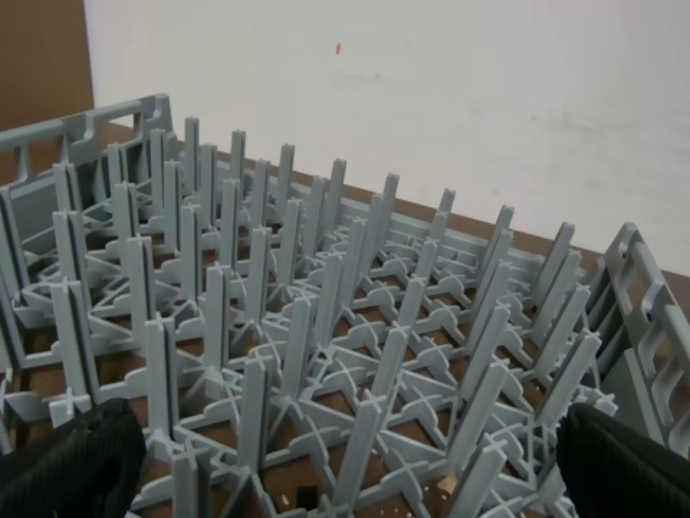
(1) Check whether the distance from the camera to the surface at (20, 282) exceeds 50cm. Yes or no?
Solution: No.
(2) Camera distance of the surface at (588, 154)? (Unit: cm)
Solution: About 53.8cm.
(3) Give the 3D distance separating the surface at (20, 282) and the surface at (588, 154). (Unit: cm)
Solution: About 57.1cm.
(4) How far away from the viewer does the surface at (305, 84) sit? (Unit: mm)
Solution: About 590mm.
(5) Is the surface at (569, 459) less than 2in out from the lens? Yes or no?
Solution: No.
